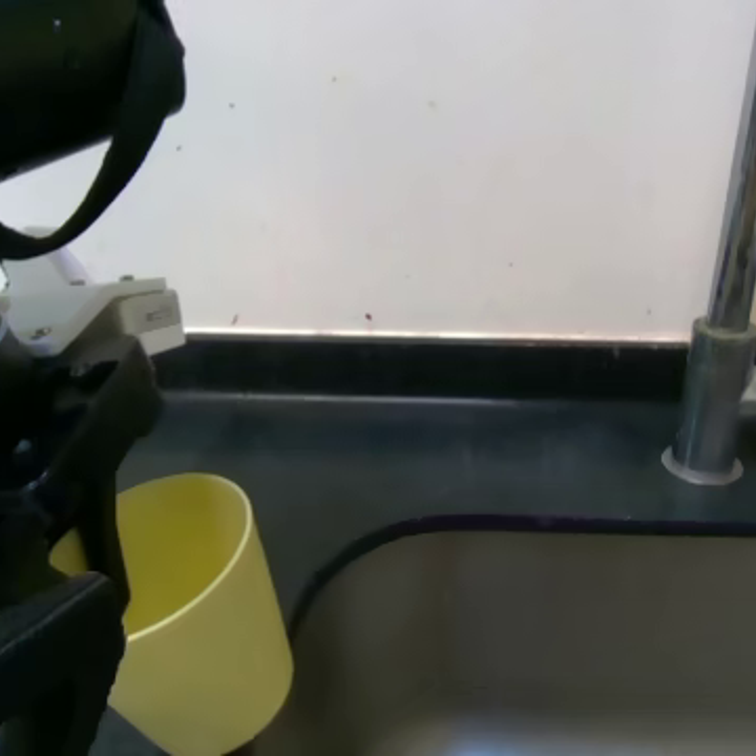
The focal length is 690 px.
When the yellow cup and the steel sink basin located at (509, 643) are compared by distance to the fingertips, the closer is the yellow cup.
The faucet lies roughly 0.34 metres from the fingertips.
